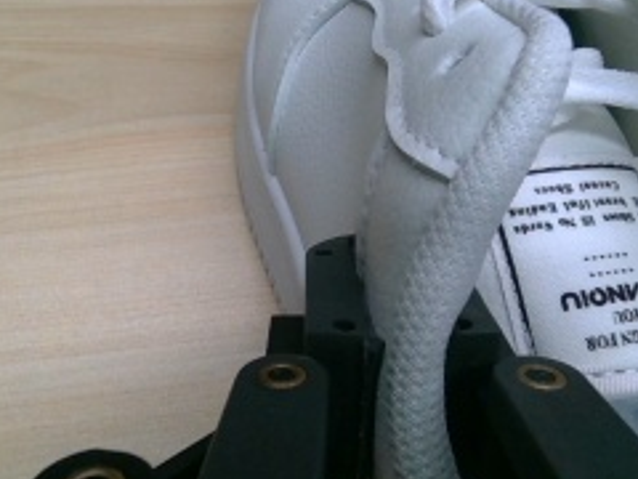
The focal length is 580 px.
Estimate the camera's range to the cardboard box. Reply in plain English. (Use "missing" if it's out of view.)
missing
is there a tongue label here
Yes.
